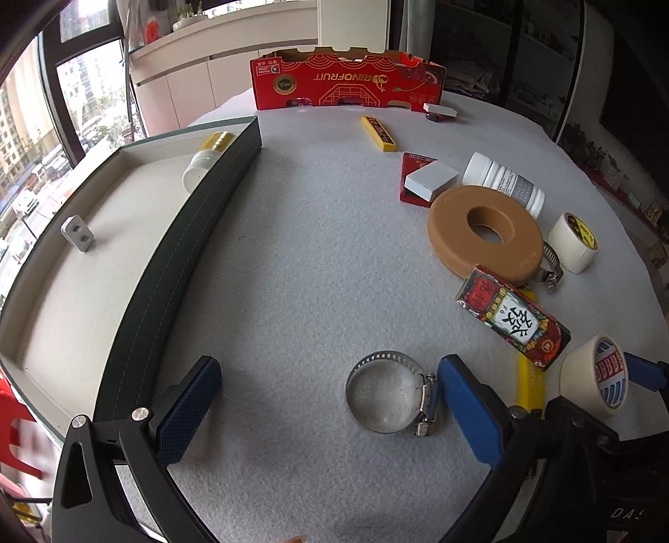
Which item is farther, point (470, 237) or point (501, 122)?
point (501, 122)

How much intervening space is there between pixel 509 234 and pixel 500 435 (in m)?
0.132

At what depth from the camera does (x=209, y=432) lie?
0.304 ft

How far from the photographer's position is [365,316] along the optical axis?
12.6 centimetres

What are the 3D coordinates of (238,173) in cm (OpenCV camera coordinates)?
(-7.4, -9.1, 18.7)

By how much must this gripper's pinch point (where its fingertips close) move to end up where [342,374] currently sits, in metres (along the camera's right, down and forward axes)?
(0.007, 0.005, -0.020)

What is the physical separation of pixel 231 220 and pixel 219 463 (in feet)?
0.494

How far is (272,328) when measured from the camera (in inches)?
4.85

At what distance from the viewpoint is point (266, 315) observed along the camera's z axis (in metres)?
0.127

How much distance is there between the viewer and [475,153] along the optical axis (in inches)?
6.35

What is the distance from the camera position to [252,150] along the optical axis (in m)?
0.208

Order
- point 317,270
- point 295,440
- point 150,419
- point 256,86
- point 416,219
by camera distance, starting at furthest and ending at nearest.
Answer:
point 256,86, point 416,219, point 317,270, point 295,440, point 150,419

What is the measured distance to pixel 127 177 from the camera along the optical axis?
0.219 meters

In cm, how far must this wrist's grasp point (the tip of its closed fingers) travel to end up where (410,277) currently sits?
6.2

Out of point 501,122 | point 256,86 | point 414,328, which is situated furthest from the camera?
point 501,122

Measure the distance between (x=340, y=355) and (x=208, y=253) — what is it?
4.10 inches

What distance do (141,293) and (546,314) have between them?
0.615 feet

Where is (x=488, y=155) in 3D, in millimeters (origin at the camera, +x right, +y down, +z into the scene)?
(199, -161, 244)

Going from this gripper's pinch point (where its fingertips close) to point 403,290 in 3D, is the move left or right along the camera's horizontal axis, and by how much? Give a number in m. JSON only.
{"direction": "right", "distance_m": 0.041}

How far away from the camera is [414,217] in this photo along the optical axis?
6.65 inches

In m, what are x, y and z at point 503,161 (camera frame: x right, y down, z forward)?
(0.219, -0.155, 0.239)

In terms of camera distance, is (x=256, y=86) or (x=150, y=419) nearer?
(x=150, y=419)

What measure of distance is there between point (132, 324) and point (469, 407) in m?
0.139

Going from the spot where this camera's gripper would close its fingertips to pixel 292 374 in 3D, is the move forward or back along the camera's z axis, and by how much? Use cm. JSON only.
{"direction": "back", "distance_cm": 2.0}

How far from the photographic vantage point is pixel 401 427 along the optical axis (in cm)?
9.4

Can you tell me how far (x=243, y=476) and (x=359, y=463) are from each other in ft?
0.162

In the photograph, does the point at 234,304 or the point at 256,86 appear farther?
the point at 256,86
